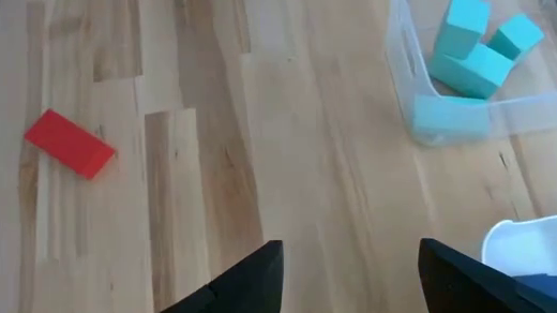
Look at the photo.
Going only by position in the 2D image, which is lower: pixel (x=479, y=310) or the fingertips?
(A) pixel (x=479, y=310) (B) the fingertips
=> (A)
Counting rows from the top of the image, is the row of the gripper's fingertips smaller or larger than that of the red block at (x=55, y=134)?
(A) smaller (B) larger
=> (B)
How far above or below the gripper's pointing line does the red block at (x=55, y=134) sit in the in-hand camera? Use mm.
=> up: 3 mm
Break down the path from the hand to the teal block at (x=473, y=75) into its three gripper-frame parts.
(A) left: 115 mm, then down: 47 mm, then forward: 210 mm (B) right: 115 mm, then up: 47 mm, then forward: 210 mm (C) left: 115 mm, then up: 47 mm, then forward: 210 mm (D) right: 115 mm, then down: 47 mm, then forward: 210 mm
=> (B)
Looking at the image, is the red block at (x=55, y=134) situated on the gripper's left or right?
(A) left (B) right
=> (A)
